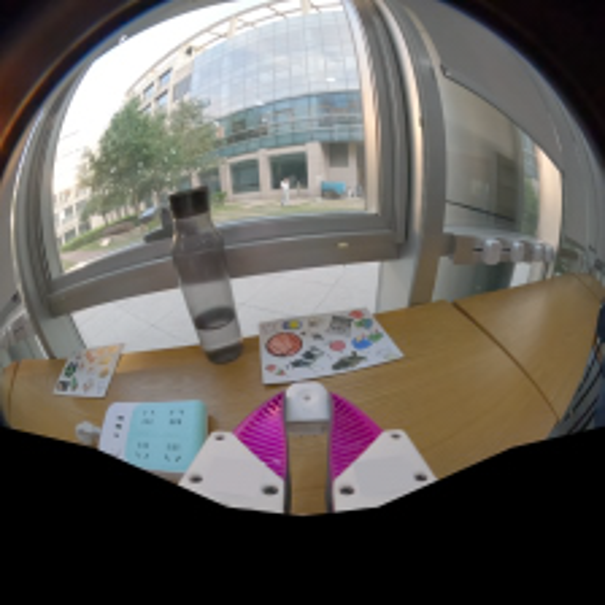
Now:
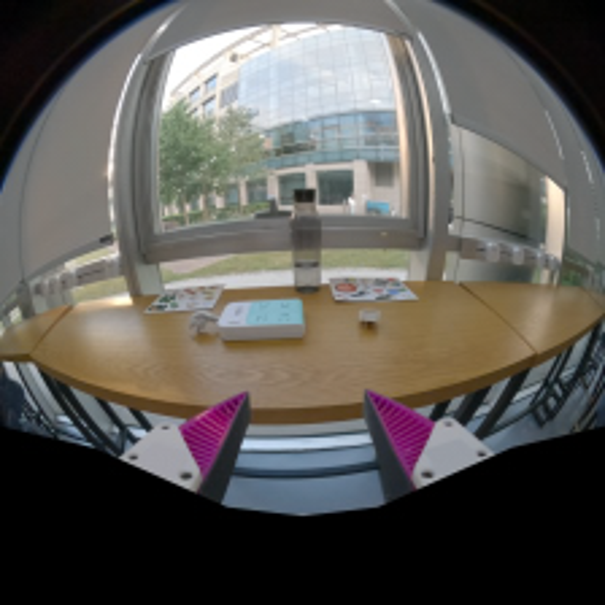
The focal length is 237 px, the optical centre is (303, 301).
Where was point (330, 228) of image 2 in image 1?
[254, 244]
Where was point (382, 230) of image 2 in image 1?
[339, 238]
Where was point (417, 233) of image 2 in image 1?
[394, 236]
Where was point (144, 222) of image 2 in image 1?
[41, 268]
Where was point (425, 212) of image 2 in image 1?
[406, 203]
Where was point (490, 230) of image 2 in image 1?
[471, 214]
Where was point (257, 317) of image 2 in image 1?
[138, 444]
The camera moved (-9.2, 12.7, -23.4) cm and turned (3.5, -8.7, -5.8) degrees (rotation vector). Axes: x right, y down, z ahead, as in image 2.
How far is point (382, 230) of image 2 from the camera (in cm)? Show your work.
Same point in image 1: (339, 238)
Lens distortion: too large to triangulate
Depth by eye: about 63.8 cm
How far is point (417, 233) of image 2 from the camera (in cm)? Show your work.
Same point in image 1: (394, 236)
Lens distortion: too large to triangulate
Depth by eye: about 63.9 cm
